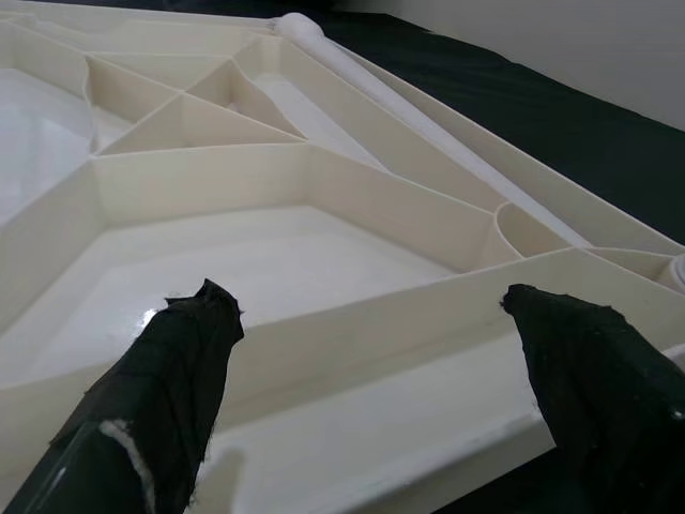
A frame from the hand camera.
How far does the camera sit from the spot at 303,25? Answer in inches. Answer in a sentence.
Measured from the camera, the spot at 303,25 is 16.4 in away.
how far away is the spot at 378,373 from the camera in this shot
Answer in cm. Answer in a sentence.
The camera sees the spot at 378,373 at a depth of 15.2 cm.
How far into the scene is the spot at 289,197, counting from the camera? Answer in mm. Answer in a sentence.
Along the camera's viewing axis, the spot at 289,197 is 228 mm out.
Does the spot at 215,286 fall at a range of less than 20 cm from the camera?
yes
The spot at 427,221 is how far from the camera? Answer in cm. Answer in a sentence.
Relative to the camera, the spot at 427,221 sits at a depth of 20.7 cm.
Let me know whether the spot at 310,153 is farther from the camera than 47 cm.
no
